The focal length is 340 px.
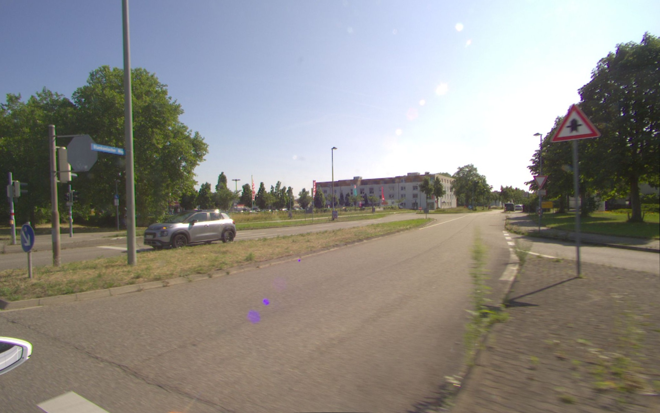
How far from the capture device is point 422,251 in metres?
12.5

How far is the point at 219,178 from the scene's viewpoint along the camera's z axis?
75.3 meters

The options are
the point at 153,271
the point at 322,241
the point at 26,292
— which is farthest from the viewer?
the point at 322,241

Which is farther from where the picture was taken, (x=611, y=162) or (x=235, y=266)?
(x=611, y=162)

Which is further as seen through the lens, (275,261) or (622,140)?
(622,140)

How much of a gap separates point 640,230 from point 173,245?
23.0m

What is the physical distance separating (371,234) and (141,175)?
24969 millimetres

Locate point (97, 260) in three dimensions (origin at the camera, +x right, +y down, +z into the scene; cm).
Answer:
(-679, 134, 985)

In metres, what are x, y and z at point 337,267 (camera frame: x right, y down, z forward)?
(0.19, 1.42, 9.10)

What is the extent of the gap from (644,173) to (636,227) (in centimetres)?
372

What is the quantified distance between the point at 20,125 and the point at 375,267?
47.3 m

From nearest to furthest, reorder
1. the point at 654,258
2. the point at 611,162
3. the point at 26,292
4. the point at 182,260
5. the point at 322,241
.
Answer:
the point at 26,292, the point at 182,260, the point at 654,258, the point at 322,241, the point at 611,162

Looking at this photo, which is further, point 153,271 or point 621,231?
point 621,231

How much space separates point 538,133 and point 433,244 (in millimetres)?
27458

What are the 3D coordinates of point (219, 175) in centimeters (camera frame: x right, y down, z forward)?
(-2488, -802, 7580)

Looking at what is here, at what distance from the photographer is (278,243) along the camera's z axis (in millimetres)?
14571

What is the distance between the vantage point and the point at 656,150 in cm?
1997

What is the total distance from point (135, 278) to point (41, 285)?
1.59m

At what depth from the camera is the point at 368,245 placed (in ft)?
47.8

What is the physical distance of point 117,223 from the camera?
4326 cm

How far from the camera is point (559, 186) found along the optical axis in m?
32.1

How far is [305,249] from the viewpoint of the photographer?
12.3 meters

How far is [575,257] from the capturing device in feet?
35.3
